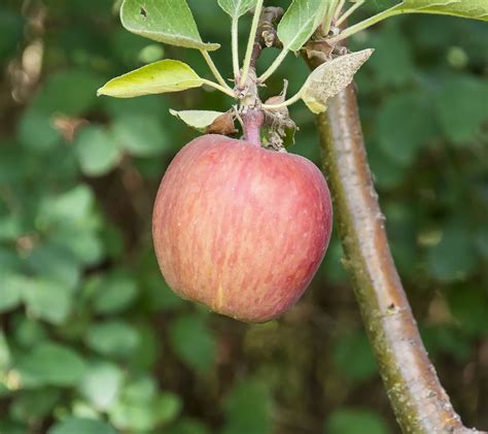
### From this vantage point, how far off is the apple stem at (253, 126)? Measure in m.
0.568 m

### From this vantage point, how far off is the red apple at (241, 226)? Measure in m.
0.539 m

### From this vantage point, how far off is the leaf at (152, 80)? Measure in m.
0.540 m

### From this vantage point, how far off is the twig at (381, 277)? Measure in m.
0.643 m

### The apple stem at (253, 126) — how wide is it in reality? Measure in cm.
0.7 cm

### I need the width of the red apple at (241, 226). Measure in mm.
76 mm

